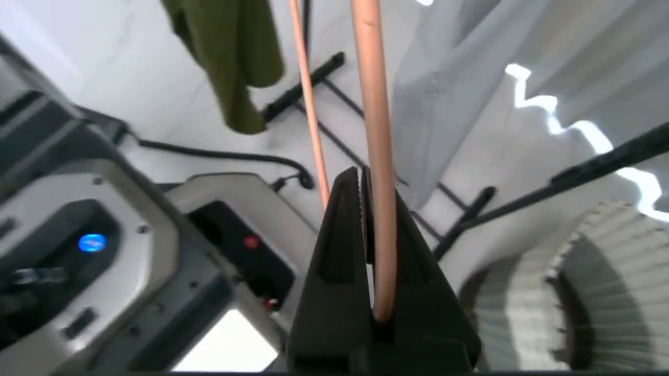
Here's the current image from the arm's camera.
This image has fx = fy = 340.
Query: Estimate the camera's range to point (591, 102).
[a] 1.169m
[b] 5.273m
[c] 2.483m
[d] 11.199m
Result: [a] 1.169m
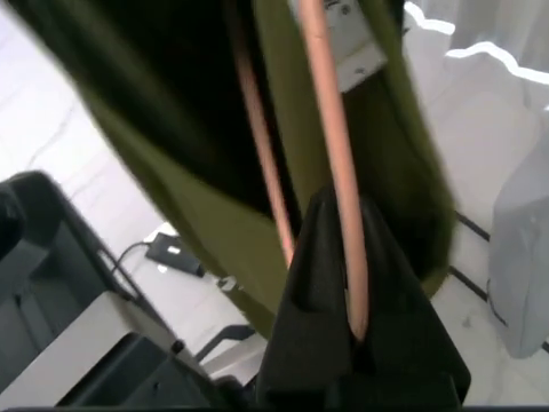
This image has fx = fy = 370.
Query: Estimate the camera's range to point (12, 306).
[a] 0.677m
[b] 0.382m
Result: [b] 0.382m
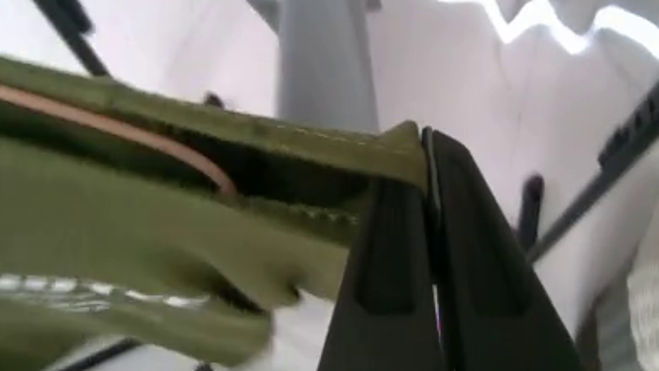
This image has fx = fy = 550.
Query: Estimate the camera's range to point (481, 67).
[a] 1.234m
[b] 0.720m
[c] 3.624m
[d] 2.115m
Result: [a] 1.234m
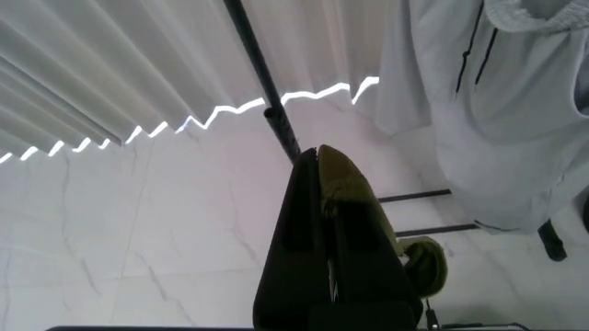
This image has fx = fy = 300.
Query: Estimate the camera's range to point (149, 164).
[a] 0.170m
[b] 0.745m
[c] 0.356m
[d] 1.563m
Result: [d] 1.563m
